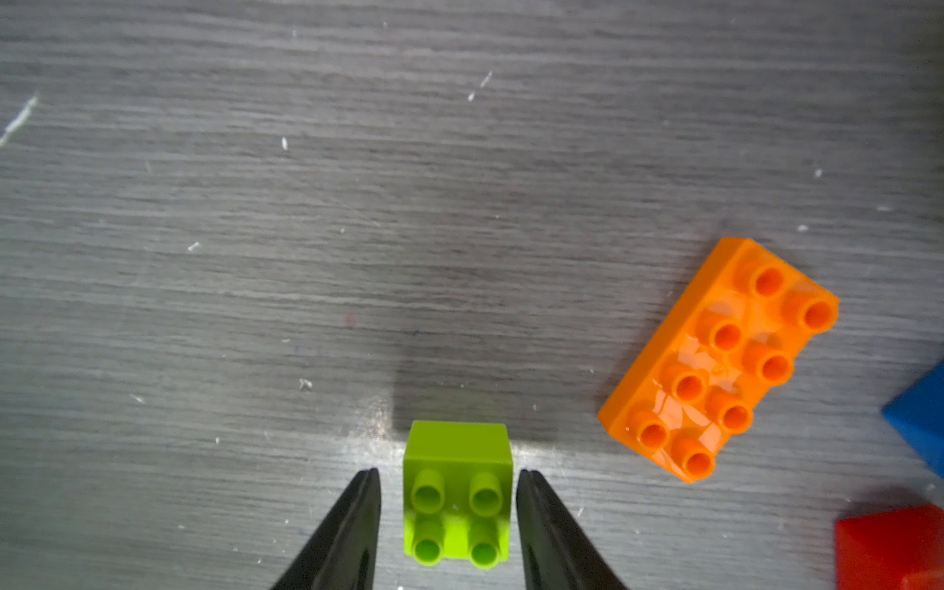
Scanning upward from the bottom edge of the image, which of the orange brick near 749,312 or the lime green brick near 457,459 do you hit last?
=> the orange brick
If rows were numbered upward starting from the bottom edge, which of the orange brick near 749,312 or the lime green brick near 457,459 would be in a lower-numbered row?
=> the lime green brick
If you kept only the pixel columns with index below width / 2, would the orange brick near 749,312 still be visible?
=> no
